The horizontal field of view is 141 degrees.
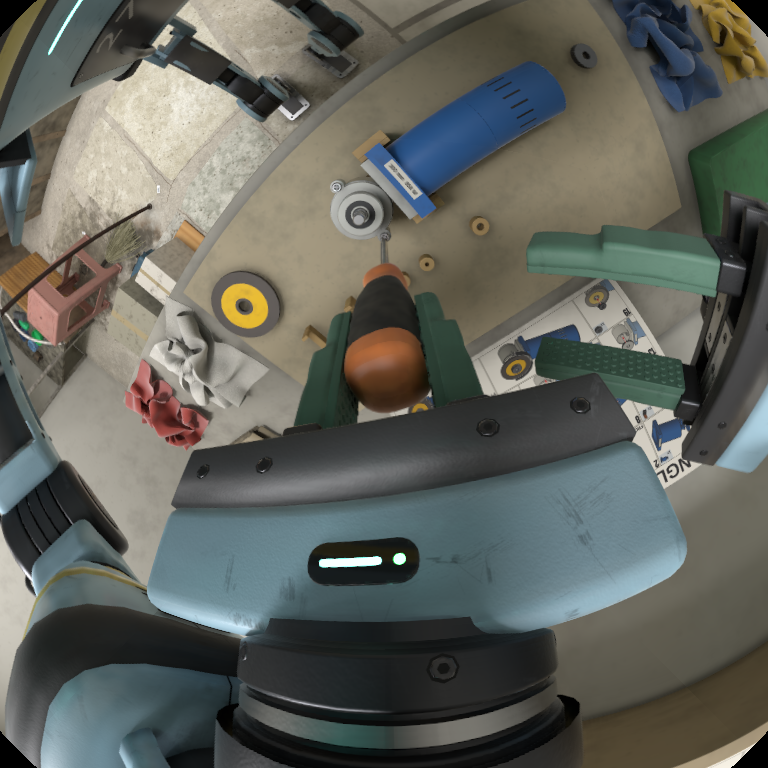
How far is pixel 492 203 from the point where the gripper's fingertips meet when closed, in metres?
0.26

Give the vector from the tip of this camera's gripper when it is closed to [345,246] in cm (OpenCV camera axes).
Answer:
(-4.7, -12.9, 18.9)

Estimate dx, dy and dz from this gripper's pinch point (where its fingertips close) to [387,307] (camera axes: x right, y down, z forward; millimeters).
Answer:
(0, 1, -28)

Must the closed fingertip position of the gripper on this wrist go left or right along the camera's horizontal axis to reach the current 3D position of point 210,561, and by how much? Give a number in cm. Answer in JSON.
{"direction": "left", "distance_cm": 3.7}

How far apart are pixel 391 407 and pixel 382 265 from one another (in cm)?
9.4

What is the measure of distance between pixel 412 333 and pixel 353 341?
0.86 inches

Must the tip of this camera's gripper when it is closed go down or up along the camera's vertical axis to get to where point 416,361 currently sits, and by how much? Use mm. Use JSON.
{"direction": "down", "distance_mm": 24}

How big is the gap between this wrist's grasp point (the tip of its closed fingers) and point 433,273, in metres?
0.24

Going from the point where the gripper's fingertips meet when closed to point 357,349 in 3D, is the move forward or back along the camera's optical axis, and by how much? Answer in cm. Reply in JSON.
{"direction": "back", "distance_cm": 4.2}

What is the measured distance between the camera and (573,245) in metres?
0.09

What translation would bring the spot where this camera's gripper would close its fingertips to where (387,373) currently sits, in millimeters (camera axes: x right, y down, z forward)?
(-1, 28, -45)

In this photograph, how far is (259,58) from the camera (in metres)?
0.60

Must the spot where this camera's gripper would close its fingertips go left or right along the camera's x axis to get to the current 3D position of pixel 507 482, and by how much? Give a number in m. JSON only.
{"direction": "right", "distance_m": 0.019}

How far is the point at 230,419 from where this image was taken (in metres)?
0.56

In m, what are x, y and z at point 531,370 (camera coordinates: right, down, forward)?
(0.208, -0.019, 0.406)

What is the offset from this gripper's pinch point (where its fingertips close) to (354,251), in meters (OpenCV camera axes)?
(-0.036, -0.125, 0.194)

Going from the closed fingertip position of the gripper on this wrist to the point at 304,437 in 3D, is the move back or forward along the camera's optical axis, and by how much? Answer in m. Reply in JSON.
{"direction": "back", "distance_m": 0.078}

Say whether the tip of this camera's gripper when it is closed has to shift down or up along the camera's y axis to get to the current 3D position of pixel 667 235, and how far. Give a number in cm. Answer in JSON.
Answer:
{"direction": "up", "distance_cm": 2.1}

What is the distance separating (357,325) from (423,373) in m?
0.03

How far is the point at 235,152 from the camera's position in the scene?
85.1 centimetres
